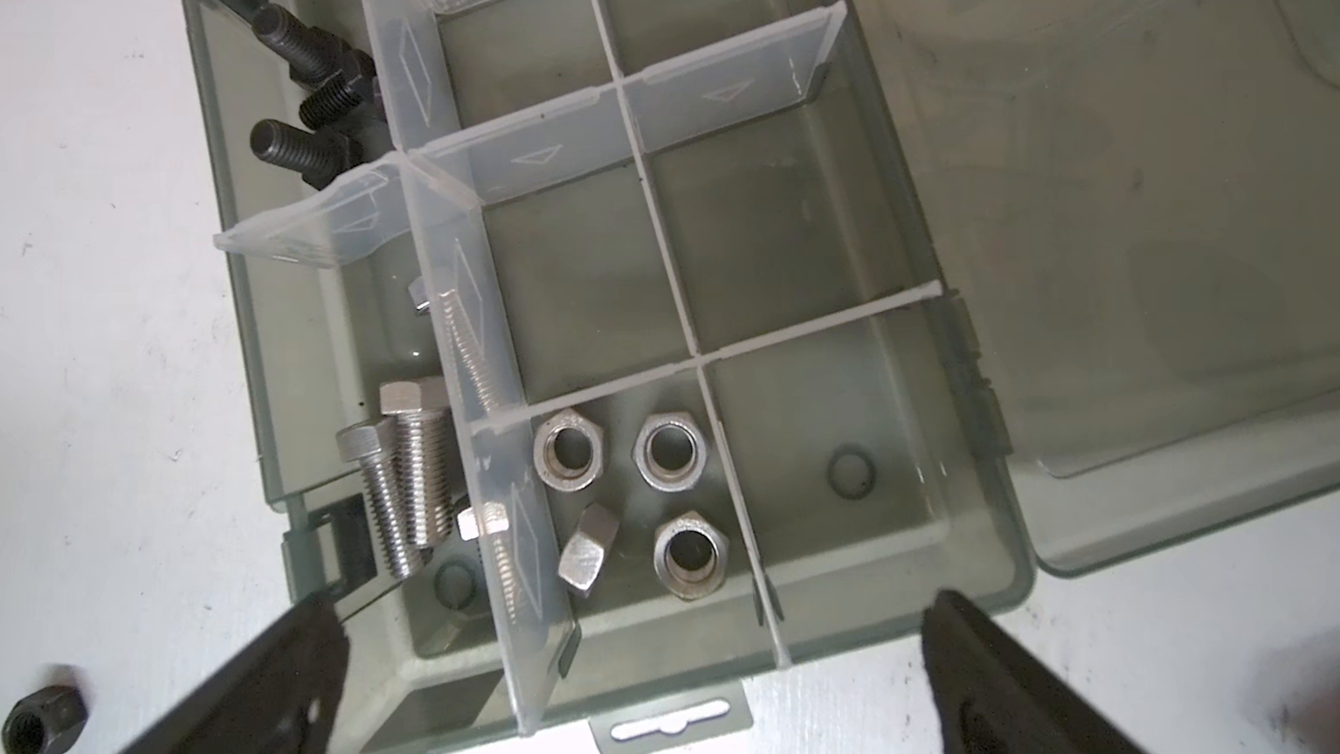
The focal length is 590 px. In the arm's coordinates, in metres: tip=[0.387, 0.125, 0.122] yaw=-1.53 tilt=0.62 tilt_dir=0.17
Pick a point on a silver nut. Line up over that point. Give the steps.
Silver nut: at (692, 561)
Going straight down, the gripper lands at: (658, 498)
Error right in the picture ~ 0.011 m
Error up in the picture ~ -0.018 m
Picture right, in the arm's axes = (cos(yaw), sin(yaw)) = (cos(-1.53), sin(-1.53)) = (0.041, -0.999)
Picture up, in the arm's axes = (-sin(yaw), cos(yaw)) = (0.999, 0.041)
Move = error right * picture right + error up * picture up = 0.011 * (0.041, -0.999) + (-0.018) * (0.999, 0.041) = (-0.018, -0.012) m
New position = tip + move = (0.387, 0.125) + (-0.018, -0.012) = (0.369, 0.113) m
Distance to move = sqrt((-0.018)**2 + (-0.012)**2) = 0.022 m
Already lined up (within 0.02 m)? 0.022 >= 0.02, so no
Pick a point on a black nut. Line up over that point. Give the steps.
Black nut: at (45, 722)
Going straight down, the gripper lands at: (658, 498)
Error right in the picture ~ -0.220 m
Error up in the picture ~ -0.073 m
Picture right, in the arm's axes = (cos(yaw), sin(yaw)) = (cos(-1.53), sin(-1.53)) = (0.041, -0.999)
Picture up, in the arm's axes = (-sin(yaw), cos(yaw)) = (0.999, 0.041)
Move = error right * picture right + error up * picture up = -0.220 * (0.041, -0.999) + (-0.073) * (0.999, 0.041) = (-0.082, 0.217) m
New position = tip + move = (0.387, 0.125) + (-0.082, 0.217) = (0.305, 0.342) m
Distance to move = sqrt((-0.082)**2 + 0.217**2) = 0.232 m
Already lined up (within 0.02 m)? 0.232 >= 0.02, so no
